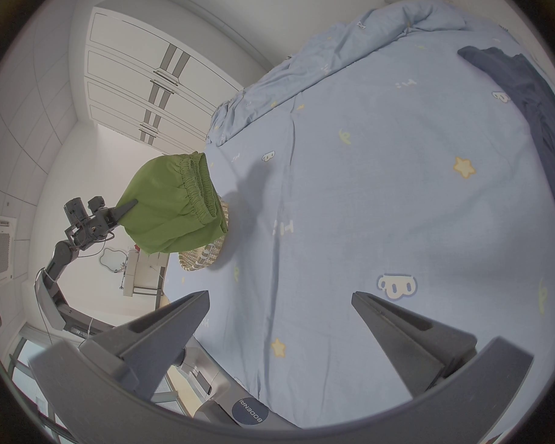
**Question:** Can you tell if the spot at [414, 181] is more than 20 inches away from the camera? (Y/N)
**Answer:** N

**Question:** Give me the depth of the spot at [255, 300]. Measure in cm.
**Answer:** About 32.2 centimeters from the camera.

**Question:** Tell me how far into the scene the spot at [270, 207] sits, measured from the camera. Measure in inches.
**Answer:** I'd say 14.9 inches.

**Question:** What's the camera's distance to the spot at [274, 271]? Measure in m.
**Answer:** About 0.313 meters.

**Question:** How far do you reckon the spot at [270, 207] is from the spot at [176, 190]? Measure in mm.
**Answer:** I get 228 millimeters.

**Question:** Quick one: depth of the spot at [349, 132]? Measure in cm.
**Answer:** Roughly 28.3 centimeters from the viewpoint.

